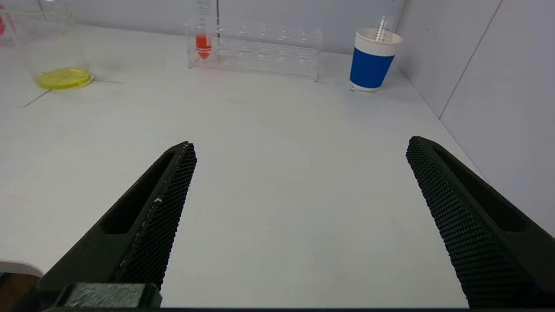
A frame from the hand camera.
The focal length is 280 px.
Measured in 3D, the distance from the point at x=92, y=250 to the smooth white bench at x=277, y=129 is 31.9 cm.
Ranking the point at x=375, y=262 and the point at x=514, y=72 by depth, the farther comes out as the point at x=514, y=72.
Measured in 3D, the distance from the point at x=265, y=290 to the point at x=375, y=262 is 9.7 cm.
In this photo, of the smooth white bench at x=277, y=129 and the point at x=92, y=250, the more distant one is the smooth white bench at x=277, y=129.
The distance between the lens and the point at x=265, y=290 is 21.0 cm.
